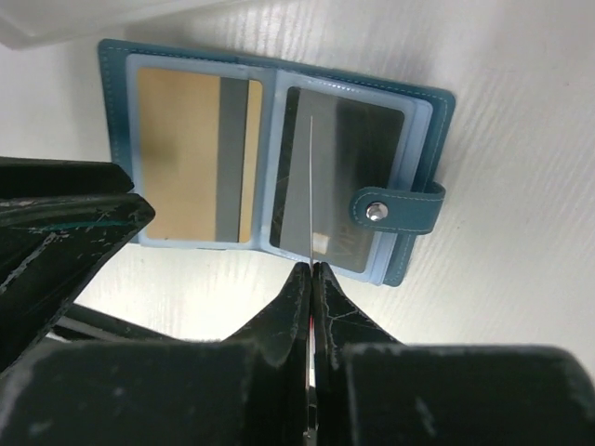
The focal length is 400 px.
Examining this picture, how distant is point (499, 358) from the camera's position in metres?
0.032

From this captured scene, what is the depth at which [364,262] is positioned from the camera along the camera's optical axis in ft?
0.673

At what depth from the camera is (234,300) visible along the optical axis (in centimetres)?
25.8

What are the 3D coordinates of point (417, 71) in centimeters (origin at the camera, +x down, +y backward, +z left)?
(-6.6, -17.3, -5.3)

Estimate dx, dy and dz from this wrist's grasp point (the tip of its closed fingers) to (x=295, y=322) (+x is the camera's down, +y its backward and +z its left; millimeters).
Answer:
(5, 61, 6)

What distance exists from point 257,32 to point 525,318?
0.201 m

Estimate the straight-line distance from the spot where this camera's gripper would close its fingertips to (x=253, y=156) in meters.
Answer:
0.075

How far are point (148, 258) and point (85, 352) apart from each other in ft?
0.784

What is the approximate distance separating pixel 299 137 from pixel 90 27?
0.098 m

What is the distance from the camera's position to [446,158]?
0.611 feet

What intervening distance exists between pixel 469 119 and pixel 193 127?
12.5cm

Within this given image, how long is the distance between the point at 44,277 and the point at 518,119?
201 millimetres

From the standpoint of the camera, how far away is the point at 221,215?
0.212 m

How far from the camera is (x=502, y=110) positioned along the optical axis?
17.1 centimetres

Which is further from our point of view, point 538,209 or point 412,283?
point 412,283

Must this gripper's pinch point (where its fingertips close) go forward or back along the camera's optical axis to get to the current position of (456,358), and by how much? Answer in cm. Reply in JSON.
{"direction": "back", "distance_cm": 11.7}

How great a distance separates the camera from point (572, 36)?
0.153 m

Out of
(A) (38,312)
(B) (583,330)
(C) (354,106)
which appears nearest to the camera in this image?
(A) (38,312)

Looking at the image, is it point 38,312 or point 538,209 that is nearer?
point 38,312

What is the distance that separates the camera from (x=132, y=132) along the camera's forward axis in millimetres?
187

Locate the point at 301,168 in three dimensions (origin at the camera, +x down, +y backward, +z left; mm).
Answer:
(-26, -194, -2)

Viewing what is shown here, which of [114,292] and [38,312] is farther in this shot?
[114,292]

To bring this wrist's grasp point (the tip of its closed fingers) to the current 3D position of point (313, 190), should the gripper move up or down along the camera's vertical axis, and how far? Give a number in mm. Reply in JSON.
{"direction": "up", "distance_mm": 33}

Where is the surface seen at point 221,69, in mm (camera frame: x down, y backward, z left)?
(-68, -178, 33)

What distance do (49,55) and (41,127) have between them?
0.043 meters

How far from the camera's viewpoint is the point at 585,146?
169 millimetres

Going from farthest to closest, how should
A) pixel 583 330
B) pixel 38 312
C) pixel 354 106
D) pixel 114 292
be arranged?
1. pixel 114 292
2. pixel 583 330
3. pixel 354 106
4. pixel 38 312
